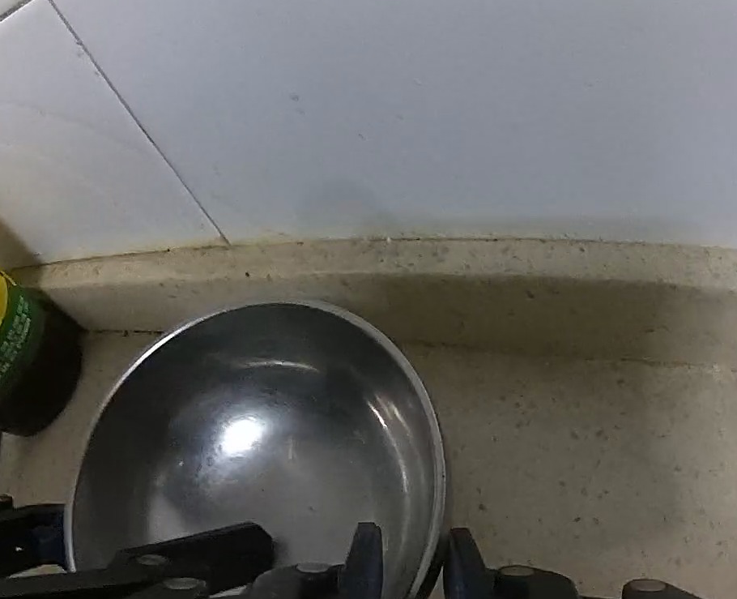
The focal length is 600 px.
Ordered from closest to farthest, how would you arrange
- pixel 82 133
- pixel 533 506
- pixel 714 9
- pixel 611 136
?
pixel 714 9 → pixel 611 136 → pixel 533 506 → pixel 82 133

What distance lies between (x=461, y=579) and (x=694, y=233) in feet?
0.401

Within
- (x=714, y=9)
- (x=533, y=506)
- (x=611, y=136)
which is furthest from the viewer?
(x=533, y=506)

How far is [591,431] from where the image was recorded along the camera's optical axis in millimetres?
181

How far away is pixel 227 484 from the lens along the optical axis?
0.159 metres

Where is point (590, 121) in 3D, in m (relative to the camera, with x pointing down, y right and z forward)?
(-0.047, 0.055, 0.142)

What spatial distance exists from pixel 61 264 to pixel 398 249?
0.606 ft

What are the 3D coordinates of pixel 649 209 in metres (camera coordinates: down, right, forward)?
(-0.028, 0.079, 0.158)

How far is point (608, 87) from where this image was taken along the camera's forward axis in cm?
13.2

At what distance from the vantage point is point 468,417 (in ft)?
0.658

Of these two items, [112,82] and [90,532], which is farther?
[112,82]

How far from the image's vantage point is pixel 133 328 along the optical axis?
28.7 cm

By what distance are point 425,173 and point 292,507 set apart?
10.2 cm

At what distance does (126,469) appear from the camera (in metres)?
0.153

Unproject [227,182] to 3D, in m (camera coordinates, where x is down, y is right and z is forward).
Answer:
(-0.041, -0.049, 0.203)

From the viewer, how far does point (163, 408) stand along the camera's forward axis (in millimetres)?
158

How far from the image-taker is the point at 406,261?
0.647 feet

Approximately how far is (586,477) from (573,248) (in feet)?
0.233

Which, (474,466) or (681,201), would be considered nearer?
(681,201)

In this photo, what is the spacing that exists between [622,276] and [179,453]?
13.7cm

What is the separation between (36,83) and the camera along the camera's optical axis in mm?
179

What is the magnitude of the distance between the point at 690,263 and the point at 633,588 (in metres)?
0.113

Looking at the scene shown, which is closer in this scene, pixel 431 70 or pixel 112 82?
pixel 431 70
